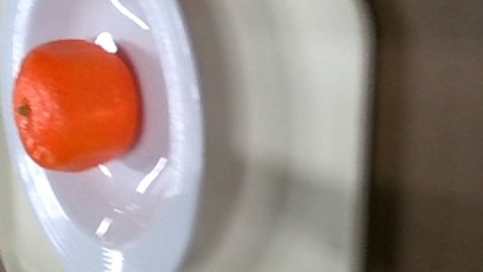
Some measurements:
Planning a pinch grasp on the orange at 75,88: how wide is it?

For the orange at 75,88, the width is 70 millimeters.

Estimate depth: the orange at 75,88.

The orange at 75,88 appears at a camera distance of 325 millimeters.

